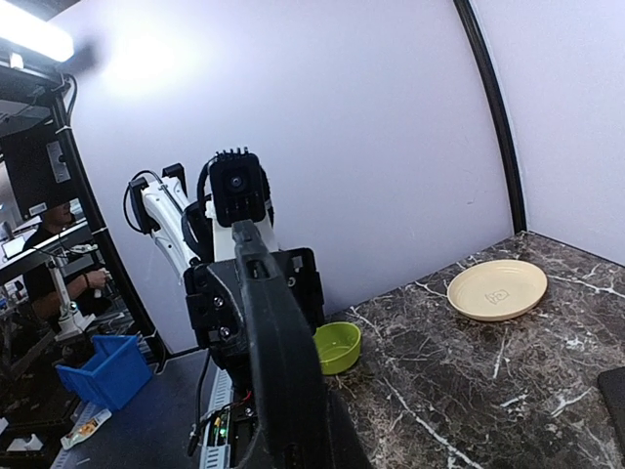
> What's the distance from my viewpoint to the spot at (467, 68)? I need it in cm. No need to be exact. Digits only.
71
> Let me check the distance from the spot at (78, 162) to the spot at (411, 291). I need it in cm. No need to be exact. Digits only.
80
> Note to self: check how much farther the spot at (40, 351) is from the camera than the spot at (411, 291). I need it in cm. No need to be exact. Digits only.
207
> Tell me which of the spot at (571, 159) and the spot at (444, 218) is more distant from the lens.
spot at (444, 218)
> what is distance between the spot at (467, 68) and the spot at (444, 218)
I need it in cm. No need to be exact. Digits only.
39
> The spot at (78, 162): more than 160cm from the lens or not?
nope
